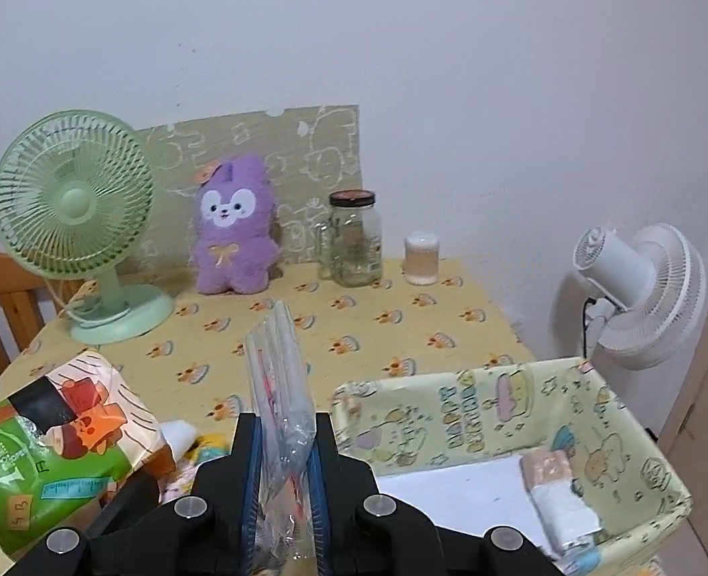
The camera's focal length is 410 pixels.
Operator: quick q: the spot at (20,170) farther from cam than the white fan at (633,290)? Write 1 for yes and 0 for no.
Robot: 0
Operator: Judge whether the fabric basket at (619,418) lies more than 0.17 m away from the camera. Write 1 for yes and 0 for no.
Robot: 1
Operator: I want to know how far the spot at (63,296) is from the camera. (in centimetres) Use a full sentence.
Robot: The range from the camera to the spot at (63,296) is 67.8 cm.
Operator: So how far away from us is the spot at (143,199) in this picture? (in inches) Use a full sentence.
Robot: The estimated depth of the spot at (143,199) from the camera is 18.4 in.
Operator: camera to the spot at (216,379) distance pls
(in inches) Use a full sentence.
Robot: From the lens, the spot at (216,379) is about 17.0 in away.
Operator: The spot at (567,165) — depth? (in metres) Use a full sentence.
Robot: From the lens, the spot at (567,165) is about 0.734 m away.
